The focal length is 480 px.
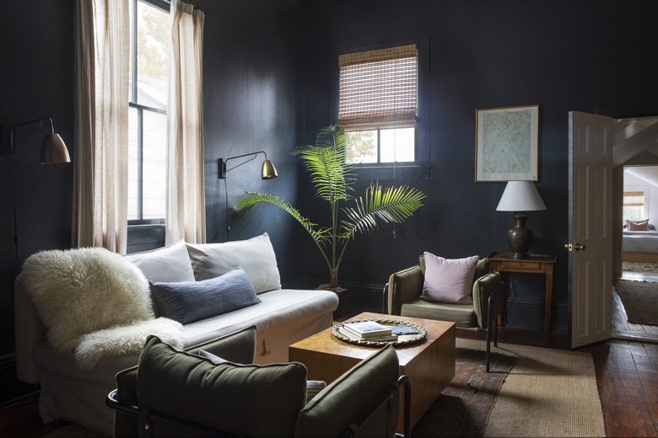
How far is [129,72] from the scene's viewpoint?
354cm

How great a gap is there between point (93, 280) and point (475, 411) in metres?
2.29

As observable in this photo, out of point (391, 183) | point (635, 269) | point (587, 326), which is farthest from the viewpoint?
point (635, 269)

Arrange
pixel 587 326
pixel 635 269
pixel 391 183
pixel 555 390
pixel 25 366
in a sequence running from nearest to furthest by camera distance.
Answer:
1. pixel 25 366
2. pixel 555 390
3. pixel 587 326
4. pixel 391 183
5. pixel 635 269

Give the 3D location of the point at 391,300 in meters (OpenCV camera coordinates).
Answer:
(0.51, 0.67, 3.96)

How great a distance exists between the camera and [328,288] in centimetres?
486

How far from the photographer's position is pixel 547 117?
4.62 m

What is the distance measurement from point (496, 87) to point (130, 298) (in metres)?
3.92

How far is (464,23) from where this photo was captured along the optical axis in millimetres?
4930

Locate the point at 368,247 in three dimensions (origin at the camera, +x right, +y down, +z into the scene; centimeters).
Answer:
(45, 32, 548)

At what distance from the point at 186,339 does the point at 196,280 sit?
2.84ft

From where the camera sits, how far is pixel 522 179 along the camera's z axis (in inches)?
186

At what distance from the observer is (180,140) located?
3.87 m

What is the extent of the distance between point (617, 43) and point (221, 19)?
361 cm

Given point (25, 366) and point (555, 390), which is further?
point (555, 390)

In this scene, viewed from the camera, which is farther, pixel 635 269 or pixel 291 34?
pixel 635 269

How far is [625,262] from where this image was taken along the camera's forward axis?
1010 cm

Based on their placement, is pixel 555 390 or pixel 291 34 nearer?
pixel 555 390

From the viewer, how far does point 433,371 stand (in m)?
2.76

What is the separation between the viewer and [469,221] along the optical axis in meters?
4.95

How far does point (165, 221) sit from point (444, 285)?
2.33 meters

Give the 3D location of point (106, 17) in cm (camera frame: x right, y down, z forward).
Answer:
(-148, -135, 321)

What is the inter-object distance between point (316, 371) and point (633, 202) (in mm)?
14057
